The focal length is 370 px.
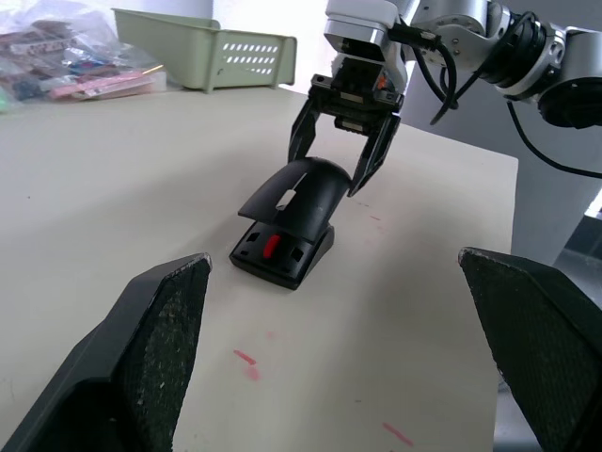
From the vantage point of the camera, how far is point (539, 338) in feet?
0.228

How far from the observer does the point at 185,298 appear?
83 millimetres

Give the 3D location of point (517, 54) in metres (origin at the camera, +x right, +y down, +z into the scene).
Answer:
(0.190, -0.155, 0.318)

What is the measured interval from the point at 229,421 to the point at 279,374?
1.44 inches

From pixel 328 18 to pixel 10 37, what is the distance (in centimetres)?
55.8

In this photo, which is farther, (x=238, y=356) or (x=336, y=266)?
(x=336, y=266)

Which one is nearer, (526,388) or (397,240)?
(526,388)

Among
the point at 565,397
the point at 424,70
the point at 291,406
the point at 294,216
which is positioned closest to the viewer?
the point at 565,397

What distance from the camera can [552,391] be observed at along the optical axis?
0.066 meters

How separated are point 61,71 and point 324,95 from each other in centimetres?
48.2

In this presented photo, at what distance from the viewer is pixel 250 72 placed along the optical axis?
78.7 cm

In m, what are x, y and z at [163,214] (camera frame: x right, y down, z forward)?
(-0.120, -0.014, 0.318)

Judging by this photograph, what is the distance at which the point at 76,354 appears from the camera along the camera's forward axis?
5.9 centimetres

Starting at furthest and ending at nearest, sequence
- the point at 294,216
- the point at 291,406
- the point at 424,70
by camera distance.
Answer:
1. the point at 424,70
2. the point at 294,216
3. the point at 291,406

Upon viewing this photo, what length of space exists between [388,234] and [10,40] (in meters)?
0.611

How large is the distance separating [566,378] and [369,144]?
0.245 m

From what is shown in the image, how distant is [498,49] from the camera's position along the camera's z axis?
0.309 meters

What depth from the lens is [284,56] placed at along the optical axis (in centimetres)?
83.6

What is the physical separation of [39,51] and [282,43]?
0.464 m

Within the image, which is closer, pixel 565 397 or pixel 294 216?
pixel 565 397

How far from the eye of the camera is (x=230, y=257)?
27.1cm

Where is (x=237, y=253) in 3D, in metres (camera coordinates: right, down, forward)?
(-0.047, 0.017, 0.269)

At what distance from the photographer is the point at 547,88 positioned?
0.337 meters
